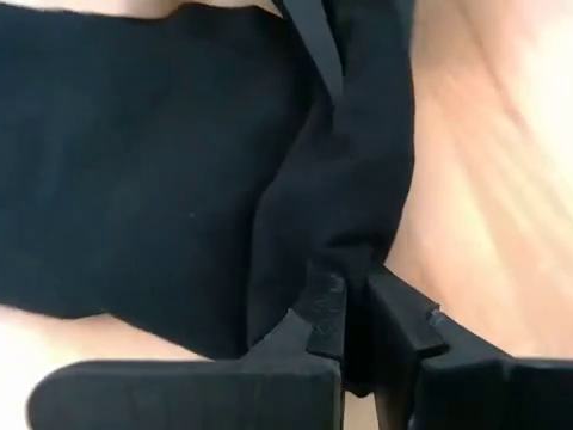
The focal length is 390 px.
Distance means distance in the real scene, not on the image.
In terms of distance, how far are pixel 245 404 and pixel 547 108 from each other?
0.494 feet

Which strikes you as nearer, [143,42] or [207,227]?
[207,227]

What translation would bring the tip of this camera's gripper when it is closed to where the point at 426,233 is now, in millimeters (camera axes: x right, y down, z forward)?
(28, -15, 15)

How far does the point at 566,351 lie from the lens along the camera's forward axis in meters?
0.107

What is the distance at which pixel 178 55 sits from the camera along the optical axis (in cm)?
15.6

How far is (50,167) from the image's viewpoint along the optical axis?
147 millimetres

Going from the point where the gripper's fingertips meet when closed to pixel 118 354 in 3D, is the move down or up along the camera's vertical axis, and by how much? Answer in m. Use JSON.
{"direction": "down", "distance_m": 0.023}

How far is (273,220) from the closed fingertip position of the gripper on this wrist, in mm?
30

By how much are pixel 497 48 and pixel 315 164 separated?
0.304ft

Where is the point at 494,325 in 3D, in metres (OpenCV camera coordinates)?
(0.063, 0.033, 0.112)

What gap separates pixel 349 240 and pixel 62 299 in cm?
9.5

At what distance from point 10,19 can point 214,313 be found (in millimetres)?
152

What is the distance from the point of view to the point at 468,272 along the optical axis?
0.118 metres

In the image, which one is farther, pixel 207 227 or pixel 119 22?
pixel 119 22

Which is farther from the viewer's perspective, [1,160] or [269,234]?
[1,160]

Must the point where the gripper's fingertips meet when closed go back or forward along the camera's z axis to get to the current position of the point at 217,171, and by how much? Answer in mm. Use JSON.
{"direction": "forward", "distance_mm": 29}

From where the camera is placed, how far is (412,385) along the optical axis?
0.060 metres

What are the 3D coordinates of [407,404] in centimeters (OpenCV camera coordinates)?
(2.0, 3.2, 6.3)

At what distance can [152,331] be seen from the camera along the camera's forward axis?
12.4cm

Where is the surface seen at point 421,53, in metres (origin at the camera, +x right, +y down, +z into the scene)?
(0.053, -0.063, 0.148)

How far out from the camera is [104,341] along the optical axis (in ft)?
0.413

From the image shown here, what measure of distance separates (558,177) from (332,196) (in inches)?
3.16

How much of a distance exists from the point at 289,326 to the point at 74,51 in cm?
15.3

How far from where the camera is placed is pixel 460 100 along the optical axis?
13.9 centimetres

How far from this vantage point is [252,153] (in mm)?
138
